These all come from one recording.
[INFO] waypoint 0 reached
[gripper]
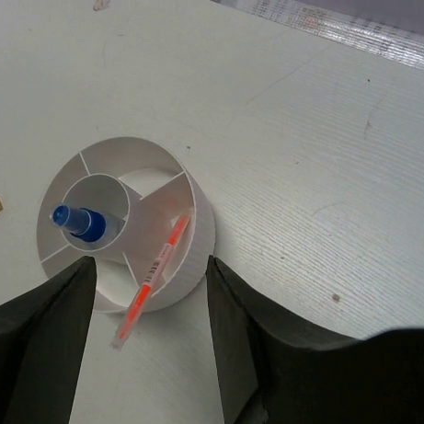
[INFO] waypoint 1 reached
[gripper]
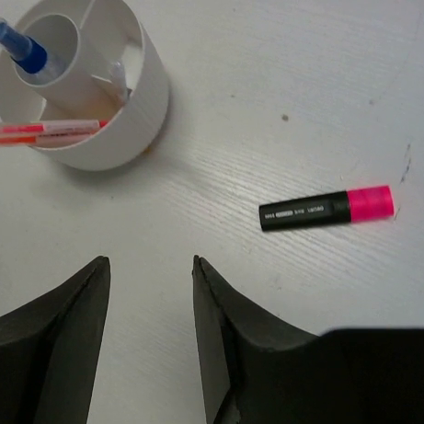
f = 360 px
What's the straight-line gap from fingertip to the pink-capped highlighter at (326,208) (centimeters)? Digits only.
20.8
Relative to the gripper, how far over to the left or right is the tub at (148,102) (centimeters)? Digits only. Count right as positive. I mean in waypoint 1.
-1.0
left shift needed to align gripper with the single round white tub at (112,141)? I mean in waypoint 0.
Yes.
